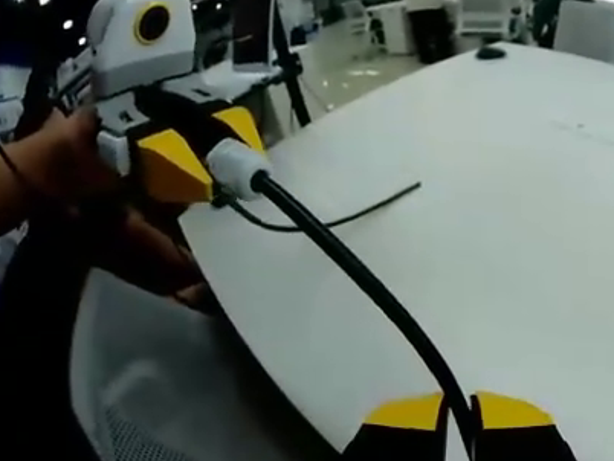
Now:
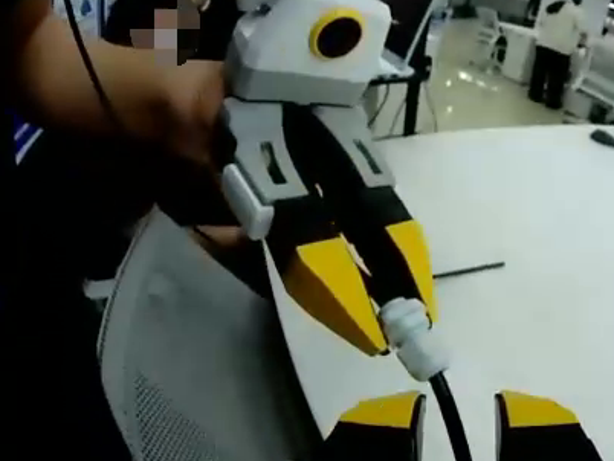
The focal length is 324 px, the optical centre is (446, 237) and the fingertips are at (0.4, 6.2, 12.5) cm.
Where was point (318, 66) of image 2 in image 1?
[148, 49]
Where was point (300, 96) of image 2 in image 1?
[144, 78]
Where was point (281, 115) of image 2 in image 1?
[133, 95]
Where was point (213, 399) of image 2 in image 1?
[188, 420]
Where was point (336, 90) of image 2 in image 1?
[168, 63]
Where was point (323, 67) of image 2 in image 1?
[151, 49]
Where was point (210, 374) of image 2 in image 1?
[179, 395]
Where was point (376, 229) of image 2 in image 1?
[205, 121]
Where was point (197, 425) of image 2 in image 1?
[178, 449]
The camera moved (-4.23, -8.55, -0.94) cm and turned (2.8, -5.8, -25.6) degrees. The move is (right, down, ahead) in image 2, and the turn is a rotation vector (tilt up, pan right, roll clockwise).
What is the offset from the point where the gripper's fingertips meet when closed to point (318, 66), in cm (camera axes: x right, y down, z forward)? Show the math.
Match in image 1: (148, 49)
Lens distortion: too large to triangulate
Estimated depth ≈ 13.3 cm
Right of the camera ≈ -6.2 cm
Down from the camera ≈ -8.4 cm
Offset = (right, down, depth) − fingertips = (-6.2, -8.4, 13.3) − (0.4, 6.2, 12.5) = (-6.6, -14.6, 0.8) cm
Between the fingers? no
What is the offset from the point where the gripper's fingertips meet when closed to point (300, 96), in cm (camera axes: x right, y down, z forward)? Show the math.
Match in image 1: (144, 78)
Lens distortion: too large to triangulate
Estimated depth ≈ 14.1 cm
Right of the camera ≈ -7.4 cm
Down from the camera ≈ -7.1 cm
Offset = (right, down, depth) − fingertips = (-7.4, -7.1, 14.1) − (0.4, 6.2, 12.5) = (-7.8, -13.3, 1.6) cm
Between the fingers? no
